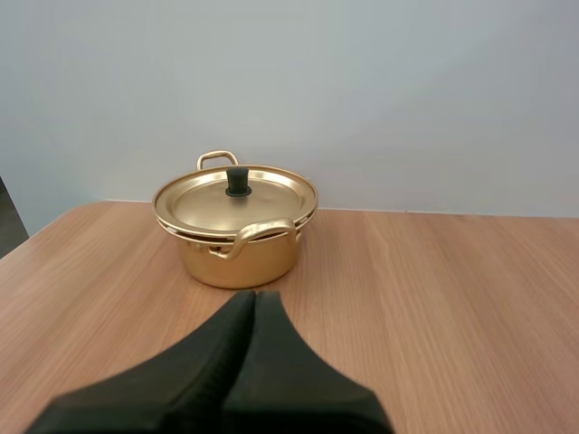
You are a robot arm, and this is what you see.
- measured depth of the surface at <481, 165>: 46.0cm
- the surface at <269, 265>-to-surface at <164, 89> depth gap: 9.9cm
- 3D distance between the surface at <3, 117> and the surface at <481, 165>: 64.3cm
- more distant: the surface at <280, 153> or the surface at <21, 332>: The surface at <280, 153>
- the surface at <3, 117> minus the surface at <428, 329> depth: 16.5cm
